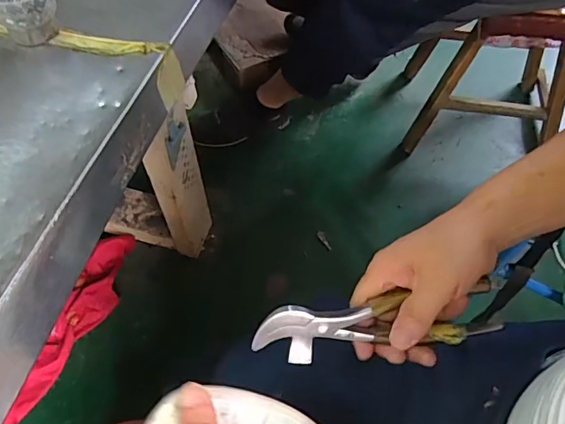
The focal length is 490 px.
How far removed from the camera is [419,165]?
1.257 m

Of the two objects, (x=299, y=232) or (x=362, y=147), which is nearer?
(x=299, y=232)

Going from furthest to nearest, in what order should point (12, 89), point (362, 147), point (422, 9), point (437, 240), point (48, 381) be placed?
1. point (362, 147)
2. point (48, 381)
3. point (422, 9)
4. point (12, 89)
5. point (437, 240)

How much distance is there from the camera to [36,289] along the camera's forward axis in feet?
1.114

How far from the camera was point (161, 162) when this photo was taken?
80.6cm

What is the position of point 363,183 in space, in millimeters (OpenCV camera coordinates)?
(205, -73, 1239)

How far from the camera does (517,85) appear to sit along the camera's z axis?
1.409 metres

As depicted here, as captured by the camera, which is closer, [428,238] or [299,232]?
[428,238]

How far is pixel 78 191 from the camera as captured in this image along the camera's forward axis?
1.219 feet

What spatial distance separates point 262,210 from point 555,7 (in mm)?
709

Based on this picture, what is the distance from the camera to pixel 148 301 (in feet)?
3.529

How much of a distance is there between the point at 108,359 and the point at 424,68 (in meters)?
1.073

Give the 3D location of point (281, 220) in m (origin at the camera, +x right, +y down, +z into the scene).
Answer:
(-0.002, 0.019, 1.160)

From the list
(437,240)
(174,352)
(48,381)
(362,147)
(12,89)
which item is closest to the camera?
(437,240)

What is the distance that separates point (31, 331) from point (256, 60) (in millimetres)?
1085

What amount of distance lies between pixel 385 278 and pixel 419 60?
114.3 centimetres

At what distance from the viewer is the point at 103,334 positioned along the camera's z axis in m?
1.040

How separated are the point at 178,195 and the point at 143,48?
17.81 inches

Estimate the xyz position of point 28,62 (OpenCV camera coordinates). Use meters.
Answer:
(-0.234, -0.137, 0.450)

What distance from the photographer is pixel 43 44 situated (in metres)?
0.459

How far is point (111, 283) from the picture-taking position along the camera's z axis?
1.046 metres

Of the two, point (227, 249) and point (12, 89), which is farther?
point (227, 249)

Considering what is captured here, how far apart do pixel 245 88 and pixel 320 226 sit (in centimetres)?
46.1
